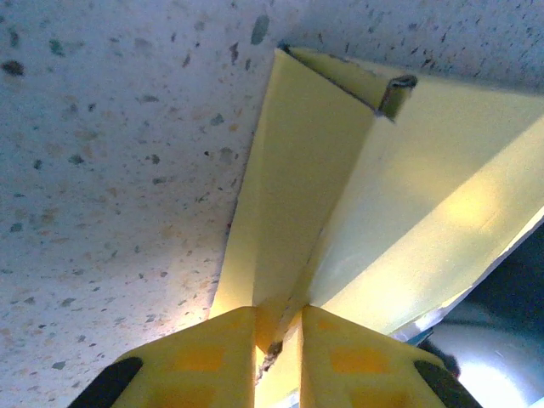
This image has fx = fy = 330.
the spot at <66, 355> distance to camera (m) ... 0.094
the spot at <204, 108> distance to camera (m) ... 0.068
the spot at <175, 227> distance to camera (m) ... 0.086
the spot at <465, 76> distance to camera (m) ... 0.117
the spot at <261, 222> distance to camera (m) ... 0.086
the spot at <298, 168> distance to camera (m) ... 0.071
